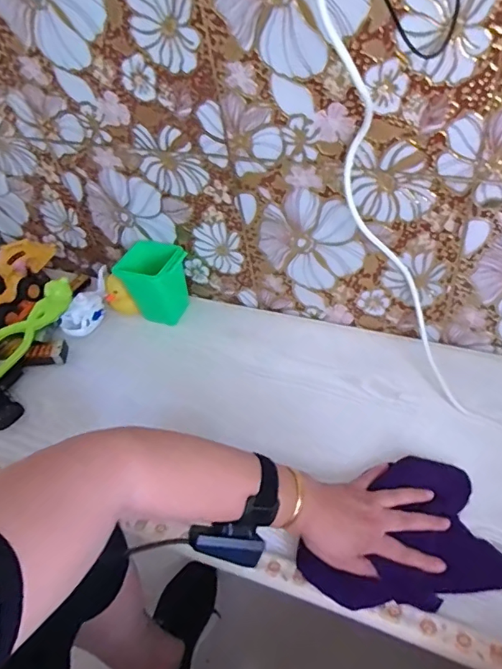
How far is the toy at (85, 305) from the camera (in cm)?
80.1
